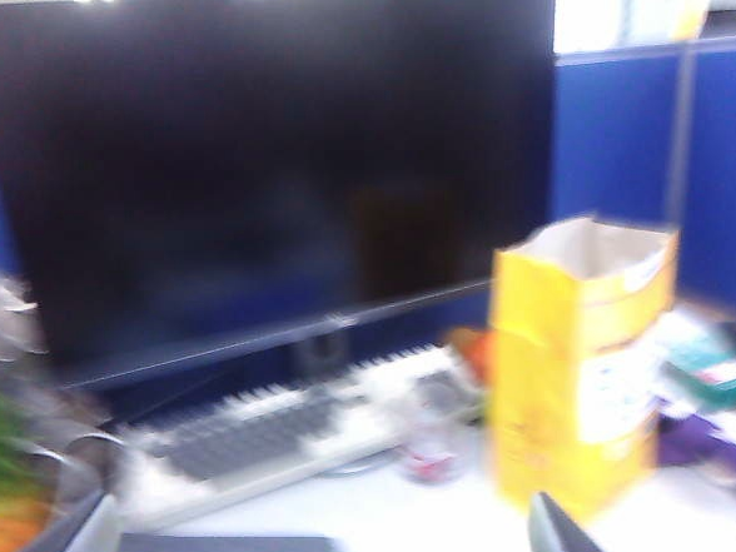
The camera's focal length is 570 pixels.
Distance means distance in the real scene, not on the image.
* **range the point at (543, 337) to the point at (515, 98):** 32.0 cm
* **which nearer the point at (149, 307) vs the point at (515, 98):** The point at (149, 307)
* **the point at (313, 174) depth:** 60.9 cm
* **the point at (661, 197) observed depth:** 97.1 cm
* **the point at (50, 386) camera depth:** 57.0 cm
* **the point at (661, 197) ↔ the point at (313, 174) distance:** 66.9 cm
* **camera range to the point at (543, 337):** 50.0 cm
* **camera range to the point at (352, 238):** 64.8 cm
